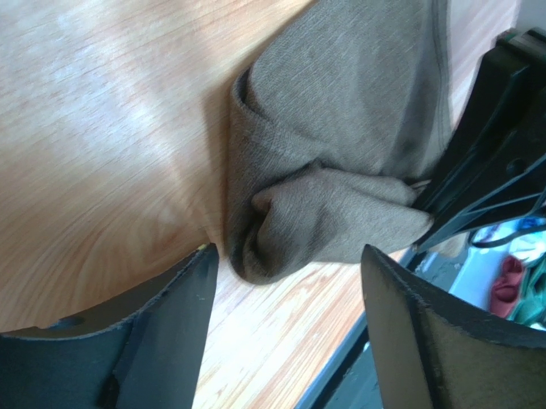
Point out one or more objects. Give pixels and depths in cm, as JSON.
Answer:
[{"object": "napkin", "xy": [331, 171], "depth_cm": 18.3}]

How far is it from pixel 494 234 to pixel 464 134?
349mm

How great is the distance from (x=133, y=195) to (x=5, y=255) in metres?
0.038

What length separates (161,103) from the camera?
123mm

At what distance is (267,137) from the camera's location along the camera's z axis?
15.2 cm

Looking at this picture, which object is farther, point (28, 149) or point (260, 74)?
point (260, 74)

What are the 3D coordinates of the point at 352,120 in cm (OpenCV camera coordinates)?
(4.3, -4.5, 19.7)

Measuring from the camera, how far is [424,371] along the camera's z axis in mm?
76

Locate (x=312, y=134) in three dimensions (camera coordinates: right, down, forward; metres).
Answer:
(0.019, -0.033, 0.176)

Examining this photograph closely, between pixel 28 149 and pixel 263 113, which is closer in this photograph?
pixel 28 149

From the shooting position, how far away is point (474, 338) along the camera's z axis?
5.9 cm

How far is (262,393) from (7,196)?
6.76 inches

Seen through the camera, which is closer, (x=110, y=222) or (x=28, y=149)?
(x=28, y=149)

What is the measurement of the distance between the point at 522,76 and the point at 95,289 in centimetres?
21.2

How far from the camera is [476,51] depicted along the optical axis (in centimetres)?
32.3

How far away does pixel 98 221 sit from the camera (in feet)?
0.387

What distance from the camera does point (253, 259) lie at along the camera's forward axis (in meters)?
0.163

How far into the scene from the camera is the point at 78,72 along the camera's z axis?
0.103m
